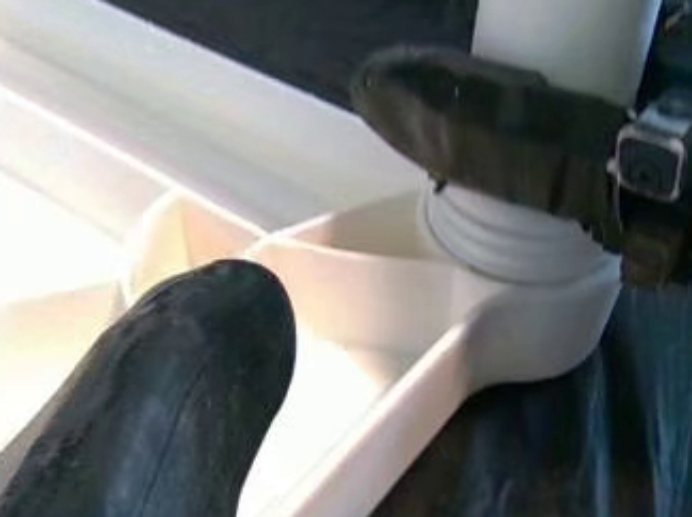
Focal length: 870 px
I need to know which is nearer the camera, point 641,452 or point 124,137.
point 641,452

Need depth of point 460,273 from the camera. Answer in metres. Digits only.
0.202

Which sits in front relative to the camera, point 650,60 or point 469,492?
point 650,60

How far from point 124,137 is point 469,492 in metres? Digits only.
0.158

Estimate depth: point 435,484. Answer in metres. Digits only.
0.199

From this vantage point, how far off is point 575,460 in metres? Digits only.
0.204

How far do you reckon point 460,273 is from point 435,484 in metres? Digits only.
0.049

